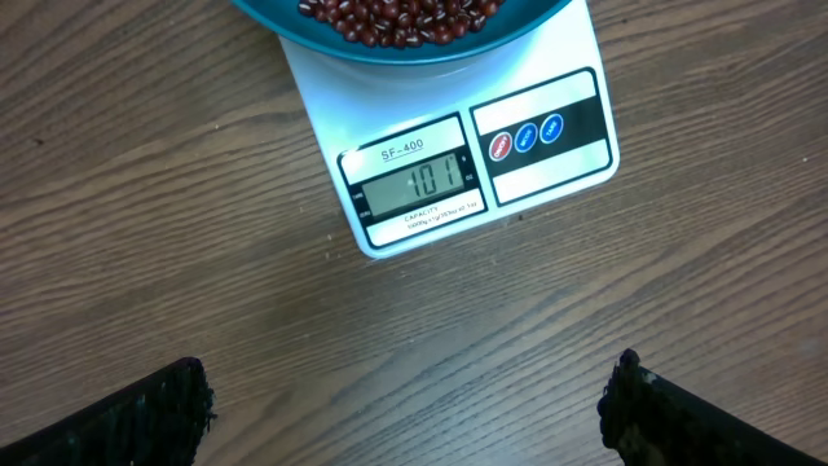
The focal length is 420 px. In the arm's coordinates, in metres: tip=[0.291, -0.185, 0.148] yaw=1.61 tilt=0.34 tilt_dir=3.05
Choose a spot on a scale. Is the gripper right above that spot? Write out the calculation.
Scale: pixel (463, 140)
Where the gripper would land: (402, 259)
Gap right in the picture ≈ 0.032 m
Gap up in the picture ≈ 0.068 m
Picture right, in the arm's axes = (cos(yaw), sin(yaw)) = (cos(1.61), sin(1.61)) = (-0.039, 0.999)
Picture up, in the arm's axes = (-sin(yaw), cos(yaw)) = (-0.999, -0.039)
Move = gap right * picture right + gap up * picture up = 0.032 * (-0.039, 0.999) + 0.068 * (-0.999, -0.039) = (-0.069, 0.029) m
New position = tip + move = (0.291, -0.185) + (-0.069, 0.029) = (0.222, -0.156) m
Distance to move = sqrt((-0.069)^2 + 0.029^2) = 0.075 m
Lined up (within 0.02 m)? 0.075 >= 0.02, so no
